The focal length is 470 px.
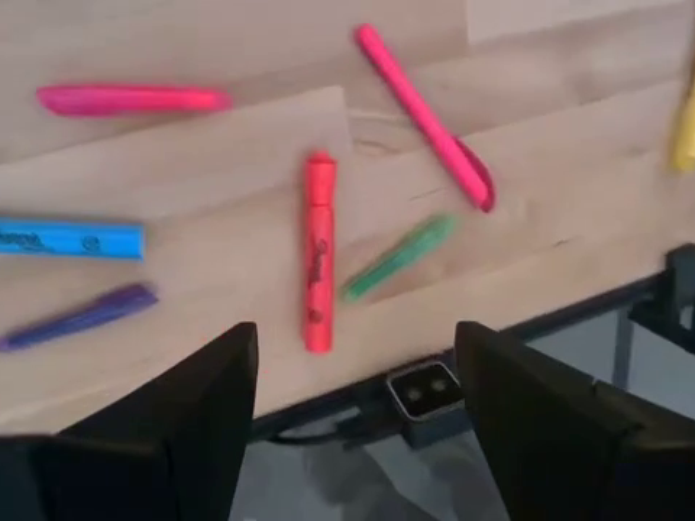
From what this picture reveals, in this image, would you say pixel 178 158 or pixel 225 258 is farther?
pixel 225 258

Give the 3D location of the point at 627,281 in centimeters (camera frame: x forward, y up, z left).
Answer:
(38.6, -1.7, -22.3)

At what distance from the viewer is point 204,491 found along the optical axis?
0.070 meters

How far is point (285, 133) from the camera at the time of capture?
25.8 centimetres

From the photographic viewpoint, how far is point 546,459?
7.4cm

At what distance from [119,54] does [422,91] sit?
0.534 ft

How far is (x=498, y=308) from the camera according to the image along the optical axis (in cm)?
35.3

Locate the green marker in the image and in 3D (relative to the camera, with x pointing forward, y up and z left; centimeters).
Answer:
[397, 256], at (30.6, 0.2, -3.2)

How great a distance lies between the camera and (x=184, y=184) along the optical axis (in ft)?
0.817

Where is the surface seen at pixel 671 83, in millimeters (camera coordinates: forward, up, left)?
(332, 121, -220)

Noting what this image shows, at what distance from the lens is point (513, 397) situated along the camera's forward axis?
82 millimetres

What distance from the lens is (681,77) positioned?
0.333 m

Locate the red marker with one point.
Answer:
(320, 249)

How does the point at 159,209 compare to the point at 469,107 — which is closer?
the point at 159,209

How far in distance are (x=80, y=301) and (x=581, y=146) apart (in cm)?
33.1

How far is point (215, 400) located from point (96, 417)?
0.058ft

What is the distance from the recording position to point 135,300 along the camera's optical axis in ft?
0.836

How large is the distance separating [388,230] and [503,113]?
10.1cm

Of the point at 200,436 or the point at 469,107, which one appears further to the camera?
the point at 469,107
